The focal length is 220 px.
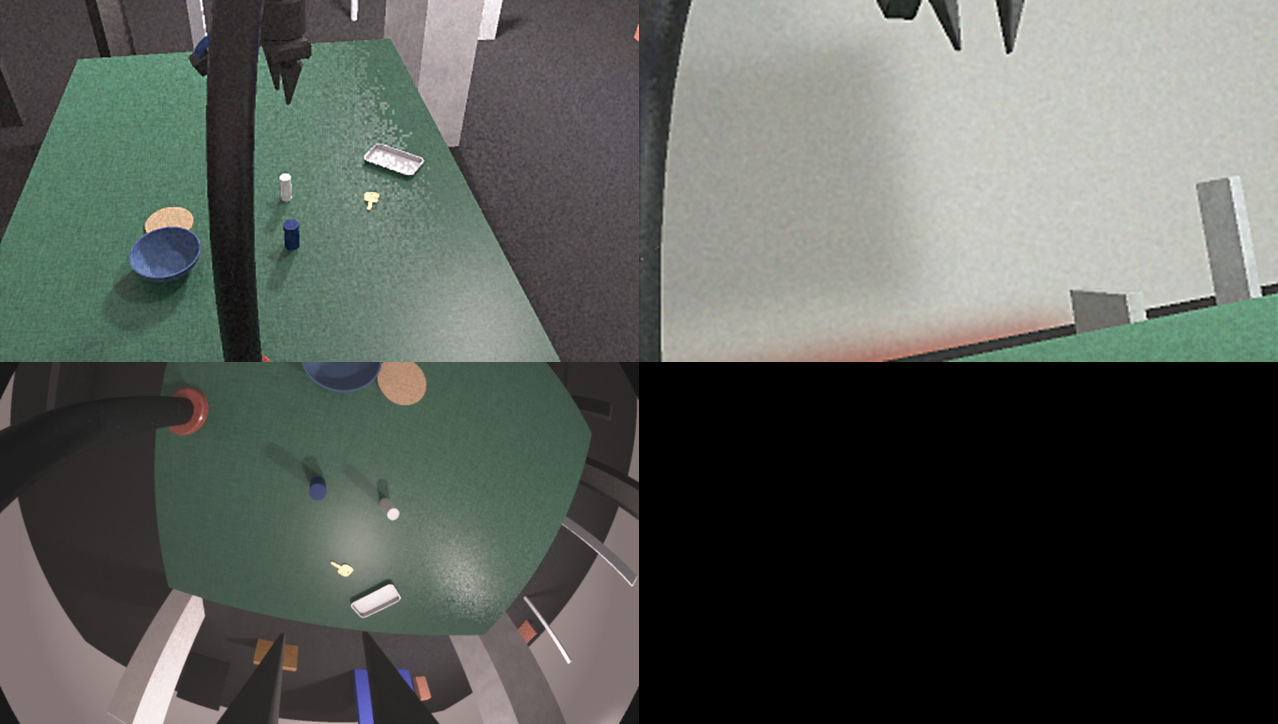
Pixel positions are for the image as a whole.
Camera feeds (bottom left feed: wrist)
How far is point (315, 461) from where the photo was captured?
0.361 metres

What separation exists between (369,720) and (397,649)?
2.425ft

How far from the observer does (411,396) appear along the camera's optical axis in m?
0.291

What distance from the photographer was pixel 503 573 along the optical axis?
1.644 ft

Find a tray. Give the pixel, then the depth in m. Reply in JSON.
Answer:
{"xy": [375, 599], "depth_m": 0.526}

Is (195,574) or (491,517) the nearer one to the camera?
(491,517)

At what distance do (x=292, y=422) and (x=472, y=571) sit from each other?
56.8 cm

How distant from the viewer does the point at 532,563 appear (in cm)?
48.6

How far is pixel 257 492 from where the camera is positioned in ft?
1.273

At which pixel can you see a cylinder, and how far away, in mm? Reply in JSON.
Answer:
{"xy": [317, 488], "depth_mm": 333}

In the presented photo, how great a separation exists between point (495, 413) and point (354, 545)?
1.413 feet

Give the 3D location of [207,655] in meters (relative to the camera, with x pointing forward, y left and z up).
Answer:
(1.929, 1.215, -1.224)

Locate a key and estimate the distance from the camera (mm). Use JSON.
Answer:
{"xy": [342, 569], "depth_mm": 473}

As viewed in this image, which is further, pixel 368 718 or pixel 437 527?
pixel 368 718

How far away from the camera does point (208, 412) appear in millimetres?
305

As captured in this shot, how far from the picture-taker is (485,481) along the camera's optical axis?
36.6cm

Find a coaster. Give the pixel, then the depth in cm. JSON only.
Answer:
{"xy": [401, 382], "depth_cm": 28.0}

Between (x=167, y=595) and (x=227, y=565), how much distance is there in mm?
1495

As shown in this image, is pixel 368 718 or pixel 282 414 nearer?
pixel 282 414

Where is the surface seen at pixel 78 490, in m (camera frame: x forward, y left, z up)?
(0.946, 1.973, 0.435)

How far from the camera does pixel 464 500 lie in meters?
0.391
